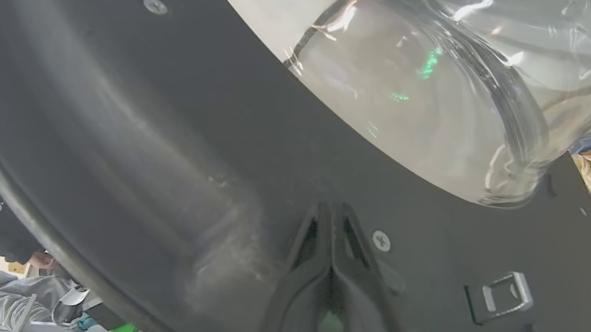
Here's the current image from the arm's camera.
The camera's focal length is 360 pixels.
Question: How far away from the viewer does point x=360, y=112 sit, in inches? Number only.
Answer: 5.9

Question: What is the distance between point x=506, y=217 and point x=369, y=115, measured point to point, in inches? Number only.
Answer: 3.1

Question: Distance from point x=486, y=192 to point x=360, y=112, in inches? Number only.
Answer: 2.7

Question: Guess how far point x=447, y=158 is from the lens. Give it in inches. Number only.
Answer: 5.9

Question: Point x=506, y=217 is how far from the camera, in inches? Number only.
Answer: 6.2

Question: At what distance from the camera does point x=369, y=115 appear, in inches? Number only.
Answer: 5.9

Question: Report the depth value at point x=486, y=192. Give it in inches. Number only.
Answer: 6.1

